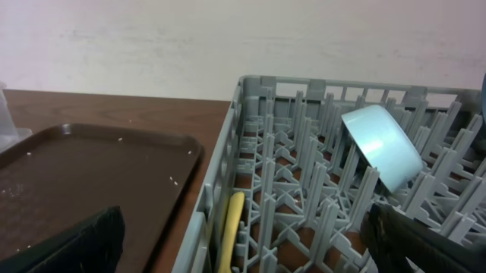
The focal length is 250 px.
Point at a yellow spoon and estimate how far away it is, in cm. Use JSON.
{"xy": [231, 227], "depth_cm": 26.1}
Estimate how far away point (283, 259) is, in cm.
25.5
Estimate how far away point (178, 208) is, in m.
0.316
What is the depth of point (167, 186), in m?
0.348
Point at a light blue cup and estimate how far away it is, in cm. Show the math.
Pixel: (380, 144)
Edges: (357, 109), (409, 180)
Size in pixels = √((409 - 357)² + (180 - 109)²) = 88 px
Real size ≈ 10.4 cm
Depth = focal length × real size / size in pixels = 250 × 10.4 / 88 = 29.5 cm
